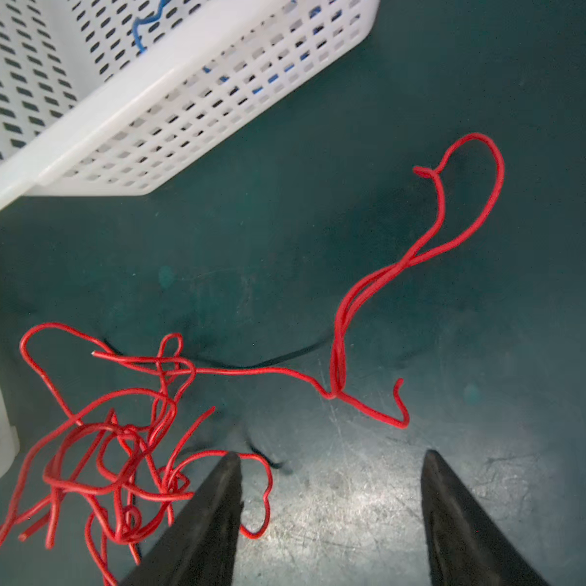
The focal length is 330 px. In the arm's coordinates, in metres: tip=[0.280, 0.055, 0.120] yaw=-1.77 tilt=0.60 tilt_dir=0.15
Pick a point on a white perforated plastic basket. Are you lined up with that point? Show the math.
White perforated plastic basket: pixel (16, 98)
Where the gripper would land if lowered straight down: (366, 389)
Gap right in the picture ≈ -0.195 m
Gap up in the picture ≈ 0.159 m
Picture right, in the arm's axes = (cos(yaw), sin(yaw)) = (cos(-1.77), sin(-1.77)) = (-0.198, -0.980)
Picture up, in the arm's axes = (-sin(yaw), cos(yaw)) = (0.980, -0.198)
Move = gap right × picture right + gap up × picture up = -0.195 × (-0.198, -0.980) + 0.159 × (0.980, -0.198) = (0.194, 0.160) m
Goal = tip + move = (0.280, 0.055) + (0.194, 0.160) = (0.474, 0.215) m
Distance to move = √(0.194² + 0.160²) = 0.251 m
Lined up (within 0.02 m)? 0.251 ≥ 0.02, so no
